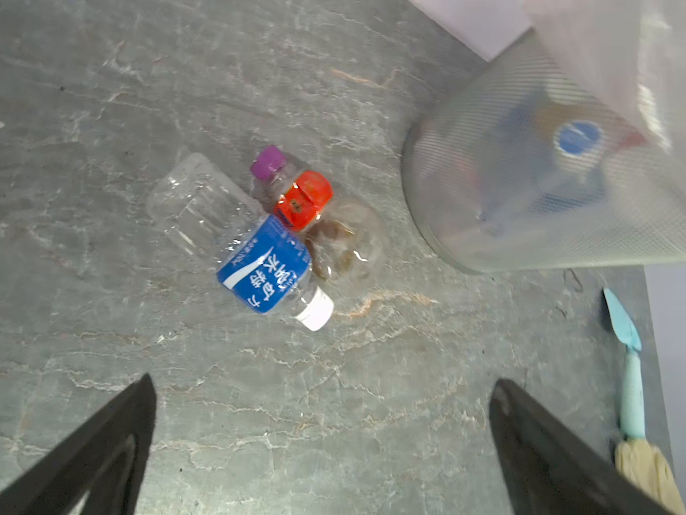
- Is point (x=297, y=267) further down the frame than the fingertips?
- no
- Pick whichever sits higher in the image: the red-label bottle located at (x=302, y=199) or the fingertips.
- the red-label bottle located at (x=302, y=199)
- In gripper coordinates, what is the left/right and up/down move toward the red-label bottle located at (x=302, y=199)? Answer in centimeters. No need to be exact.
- left: 1 cm, down: 4 cm
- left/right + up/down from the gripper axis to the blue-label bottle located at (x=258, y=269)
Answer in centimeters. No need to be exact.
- left: 4 cm, down: 6 cm
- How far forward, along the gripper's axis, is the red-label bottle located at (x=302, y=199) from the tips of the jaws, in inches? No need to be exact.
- 8 in
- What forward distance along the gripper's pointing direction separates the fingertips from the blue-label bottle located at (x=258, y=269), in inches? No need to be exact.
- 6 in
